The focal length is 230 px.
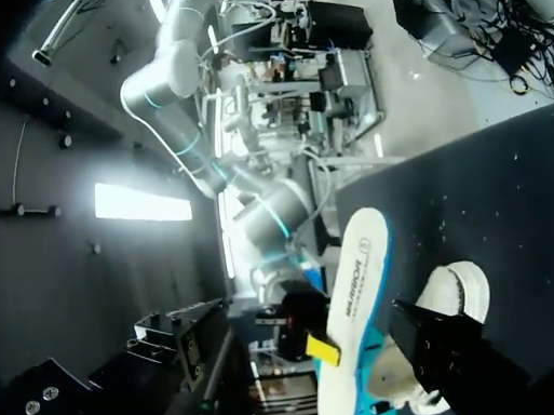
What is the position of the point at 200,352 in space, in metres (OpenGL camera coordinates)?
(-0.032, -0.055, -0.072)

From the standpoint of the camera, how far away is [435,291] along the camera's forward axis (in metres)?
0.21

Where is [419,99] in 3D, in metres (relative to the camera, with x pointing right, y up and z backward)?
(0.860, 0.704, -1.116)

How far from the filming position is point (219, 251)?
6016 mm

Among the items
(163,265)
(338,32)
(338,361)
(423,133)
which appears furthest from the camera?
(163,265)

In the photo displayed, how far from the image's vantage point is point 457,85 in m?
0.76

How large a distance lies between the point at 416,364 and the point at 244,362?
5344 millimetres

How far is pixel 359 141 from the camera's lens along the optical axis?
7.218 feet

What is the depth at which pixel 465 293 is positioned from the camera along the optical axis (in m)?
0.16

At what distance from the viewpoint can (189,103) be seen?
14.297 feet

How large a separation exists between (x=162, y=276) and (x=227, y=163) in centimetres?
379.4

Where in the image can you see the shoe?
[457, 290]

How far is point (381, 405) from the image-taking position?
33.9 cm

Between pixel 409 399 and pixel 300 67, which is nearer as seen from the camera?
pixel 409 399

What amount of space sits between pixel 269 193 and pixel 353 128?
2.00 meters

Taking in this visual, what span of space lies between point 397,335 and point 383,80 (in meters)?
1.95

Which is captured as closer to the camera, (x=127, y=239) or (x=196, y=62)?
(x=196, y=62)

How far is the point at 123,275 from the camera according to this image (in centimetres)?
254.9

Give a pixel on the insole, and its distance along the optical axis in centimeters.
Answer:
(354,306), 16.6 centimeters
